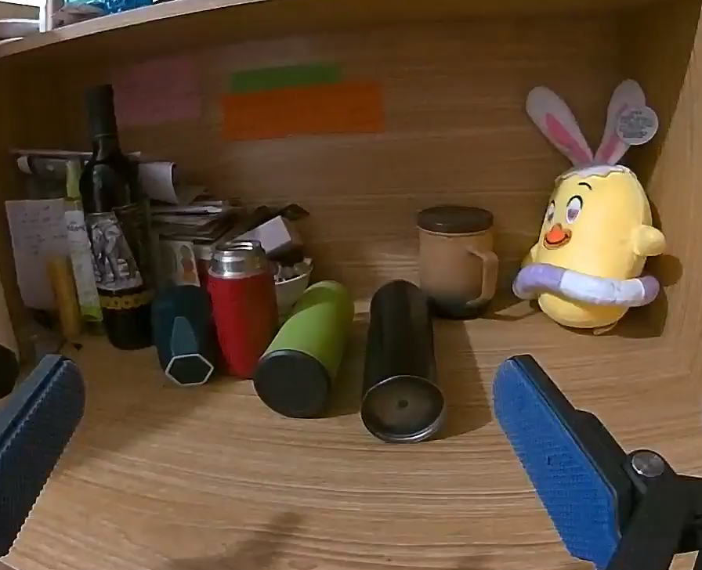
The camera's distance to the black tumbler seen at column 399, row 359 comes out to 37.2 cm.
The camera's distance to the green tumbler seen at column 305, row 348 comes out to 38.9 cm.
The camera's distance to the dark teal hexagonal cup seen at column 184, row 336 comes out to 43.6 cm.
